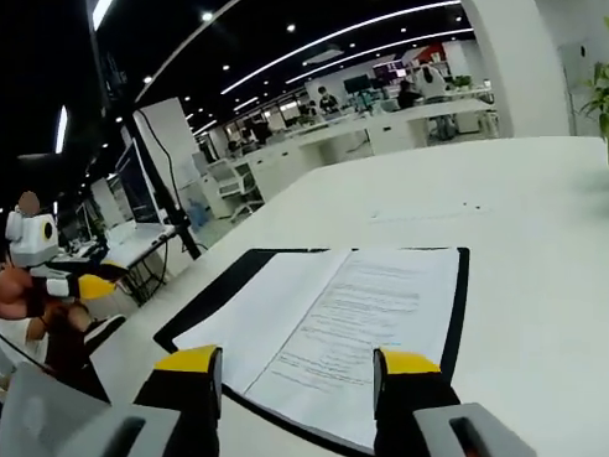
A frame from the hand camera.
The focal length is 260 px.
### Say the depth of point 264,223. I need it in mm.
786 mm

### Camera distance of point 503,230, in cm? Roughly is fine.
35 cm

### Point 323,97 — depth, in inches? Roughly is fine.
216 in

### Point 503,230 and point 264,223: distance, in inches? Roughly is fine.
25 in

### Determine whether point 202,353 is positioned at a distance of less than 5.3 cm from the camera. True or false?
false

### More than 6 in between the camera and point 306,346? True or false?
true

